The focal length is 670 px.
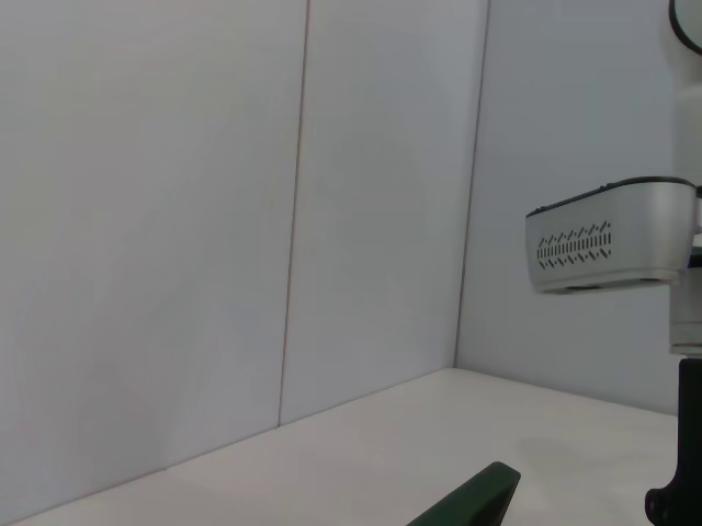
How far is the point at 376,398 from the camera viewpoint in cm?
76.1

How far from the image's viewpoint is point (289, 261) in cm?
62.4

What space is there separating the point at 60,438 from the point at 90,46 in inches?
10.20

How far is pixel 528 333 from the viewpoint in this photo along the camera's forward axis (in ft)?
2.93

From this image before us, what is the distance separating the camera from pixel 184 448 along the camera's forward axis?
1.780ft

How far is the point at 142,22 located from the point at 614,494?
1.695 feet

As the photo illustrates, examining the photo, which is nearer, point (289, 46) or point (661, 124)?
point (289, 46)

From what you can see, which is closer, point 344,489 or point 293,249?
point 344,489

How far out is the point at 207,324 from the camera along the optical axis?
1.796 ft

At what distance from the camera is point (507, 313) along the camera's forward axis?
90.6cm

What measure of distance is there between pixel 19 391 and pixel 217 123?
24.5cm

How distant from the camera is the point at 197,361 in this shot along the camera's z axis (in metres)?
0.54

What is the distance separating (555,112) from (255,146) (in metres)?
0.46

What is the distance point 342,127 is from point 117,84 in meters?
0.27

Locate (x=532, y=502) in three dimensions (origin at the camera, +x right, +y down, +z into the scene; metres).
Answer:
(0.148, 0.185, 0.527)

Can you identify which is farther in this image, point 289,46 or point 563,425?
point 563,425

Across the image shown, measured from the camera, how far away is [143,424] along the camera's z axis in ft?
1.66

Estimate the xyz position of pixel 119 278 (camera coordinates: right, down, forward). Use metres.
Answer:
(-0.158, 0.009, 0.473)

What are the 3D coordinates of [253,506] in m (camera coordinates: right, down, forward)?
(-0.064, 0.172, 0.480)

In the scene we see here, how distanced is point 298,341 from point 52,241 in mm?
277

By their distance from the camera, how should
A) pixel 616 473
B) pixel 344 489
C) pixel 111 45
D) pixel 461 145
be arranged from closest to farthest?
pixel 111 45
pixel 344 489
pixel 616 473
pixel 461 145

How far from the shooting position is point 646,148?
31.71 inches

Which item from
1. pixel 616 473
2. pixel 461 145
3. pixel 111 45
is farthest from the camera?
pixel 461 145
